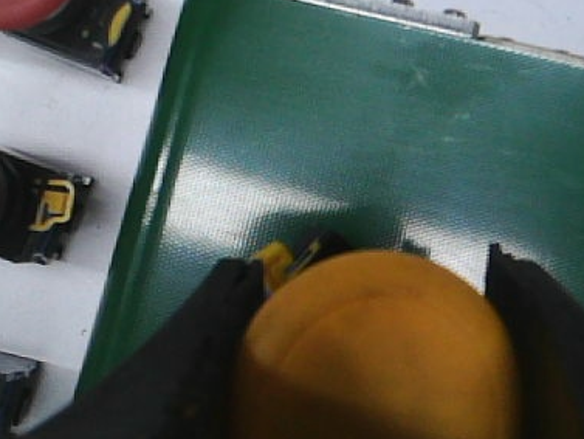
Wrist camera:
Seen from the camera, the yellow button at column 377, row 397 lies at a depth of 10.0 cm.
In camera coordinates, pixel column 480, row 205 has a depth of 19.0 cm.
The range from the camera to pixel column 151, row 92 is 26.7 cm.
